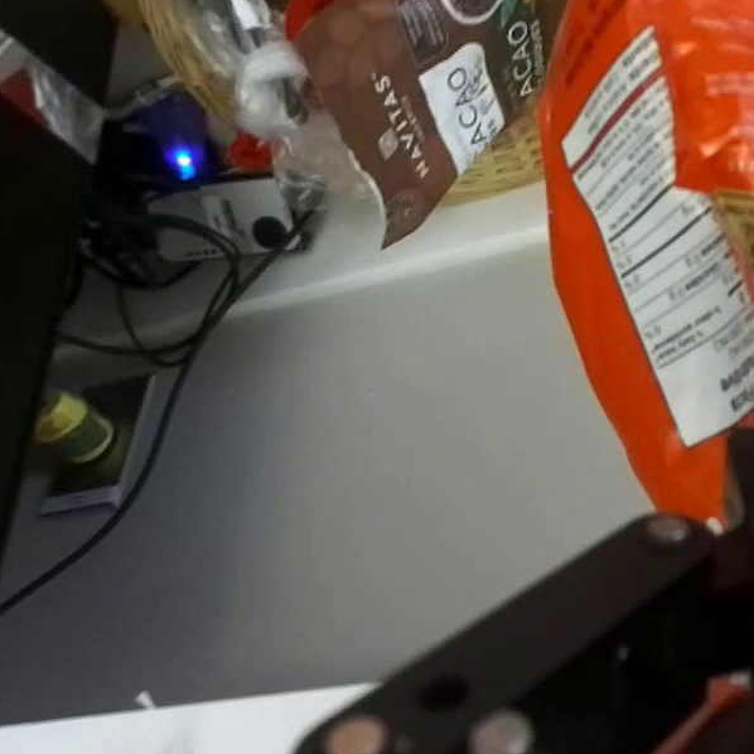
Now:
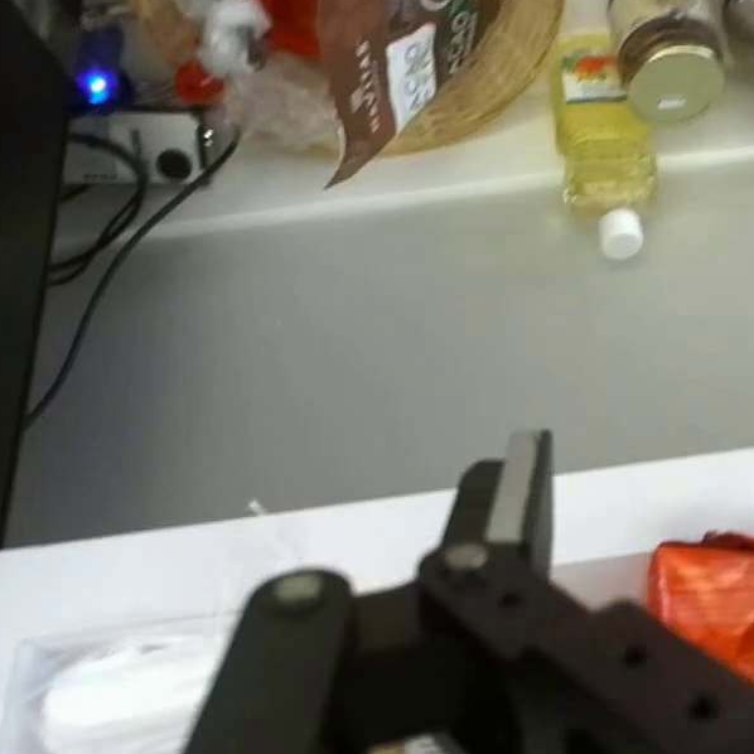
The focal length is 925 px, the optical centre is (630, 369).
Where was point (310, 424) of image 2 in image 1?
[388, 521]
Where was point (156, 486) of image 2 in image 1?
[231, 596]
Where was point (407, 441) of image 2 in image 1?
[489, 542]
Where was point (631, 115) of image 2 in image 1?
hidden
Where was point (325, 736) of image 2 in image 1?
on the gripper
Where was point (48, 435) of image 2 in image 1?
[141, 538]
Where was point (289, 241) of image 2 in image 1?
[385, 305]
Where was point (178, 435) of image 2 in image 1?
[257, 536]
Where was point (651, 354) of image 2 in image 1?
out of view
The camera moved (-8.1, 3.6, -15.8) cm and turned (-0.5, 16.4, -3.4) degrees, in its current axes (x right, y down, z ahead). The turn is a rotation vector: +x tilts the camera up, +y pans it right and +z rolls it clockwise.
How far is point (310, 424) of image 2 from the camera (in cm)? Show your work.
Match in image 1: (388, 521)
Lens distortion: small
Without the rotation = (388, 521) rotated by (0.5, -16.4, 3.4) degrees = (64, 507)
Parallax in x = 64 - 310 = -246 px
Pixels from centre = 64 - 630 = -566 px
Depth = (focal length * move right - pixels from centre * move ahead) / parallax = (925 * (-8.1) - (-566) * (-15.8)) / (-246) = (-7492.5 - 8942.8) / (-246) = -16435.3 / (-246) = 66.8 cm
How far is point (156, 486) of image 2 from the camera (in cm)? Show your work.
Match in image 1: (231, 596)
Lens distortion: small
Without the rotation = (231, 596) rotated by (0.5, -16.4, 3.4) degrees = (-154, 593)
Parallax in x = -154 - 156 = -310 px
Pixels from centre = -154 - 630 = -784 px
Depth = (focal length * move right - pixels from centre * move ahead) / parallax = (925 * (-8.1) - (-784) * (-15.8)) / (-310) = (-7492.5 - 12387.2) / (-310) = -19879.7 / (-310) = 64.1 cm
